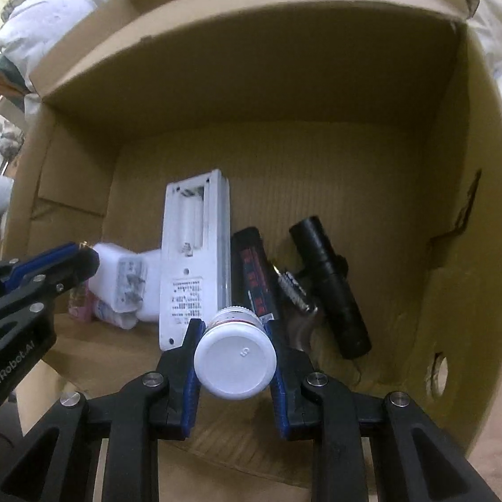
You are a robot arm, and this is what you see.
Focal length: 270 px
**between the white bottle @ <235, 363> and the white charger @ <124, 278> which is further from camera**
white charger

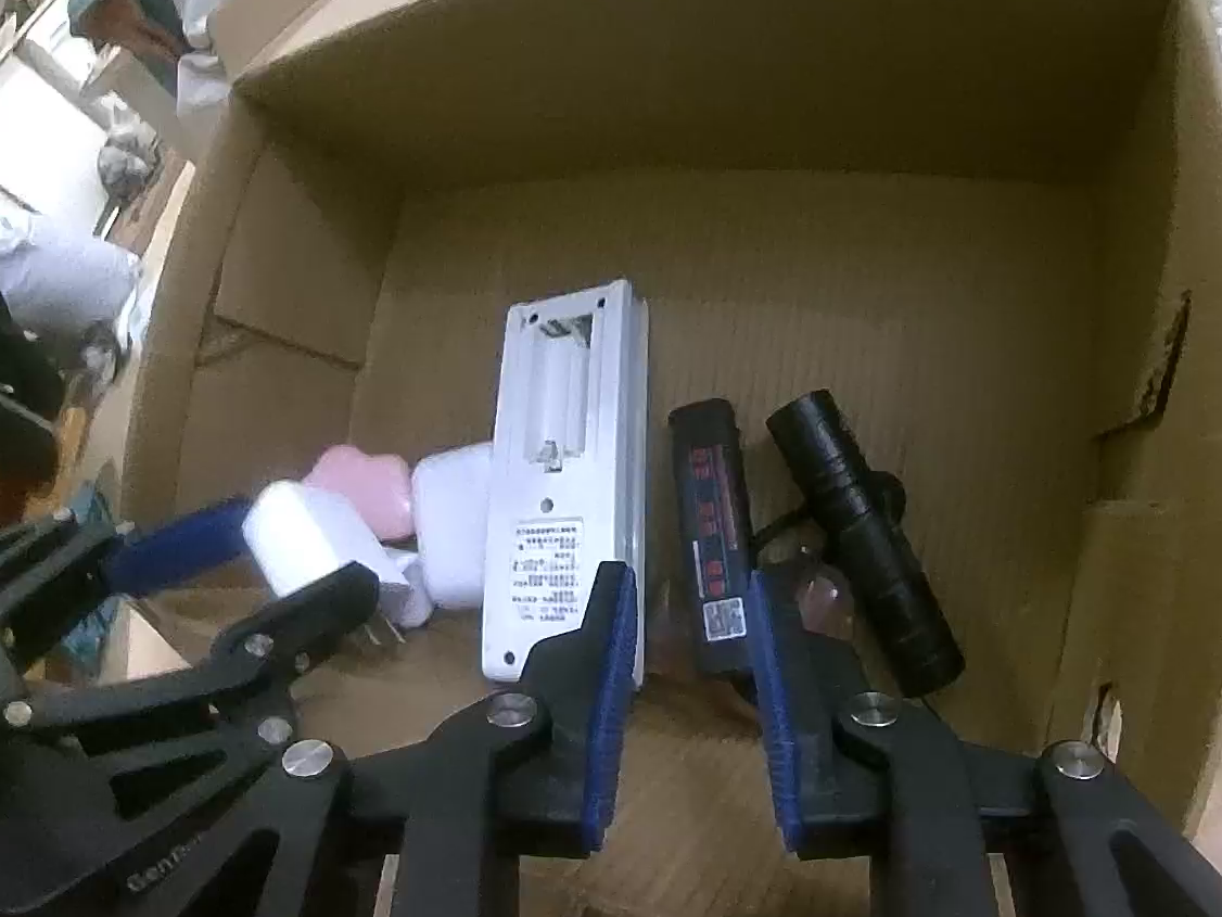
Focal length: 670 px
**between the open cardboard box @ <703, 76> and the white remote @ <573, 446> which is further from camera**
white remote

